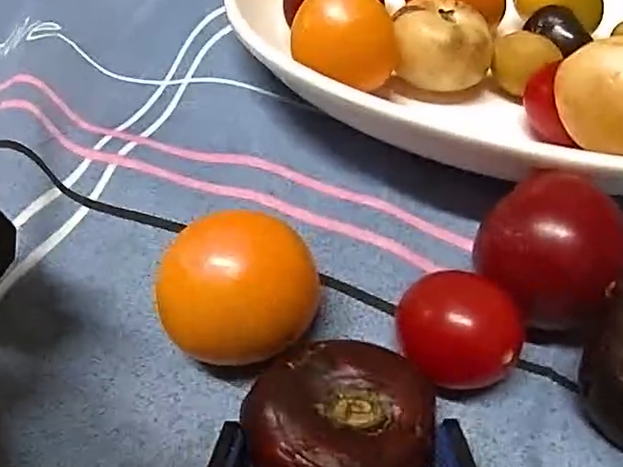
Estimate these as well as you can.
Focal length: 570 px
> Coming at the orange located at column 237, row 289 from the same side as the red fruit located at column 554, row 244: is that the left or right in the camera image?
right
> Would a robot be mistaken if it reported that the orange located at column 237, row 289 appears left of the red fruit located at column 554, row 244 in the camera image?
no
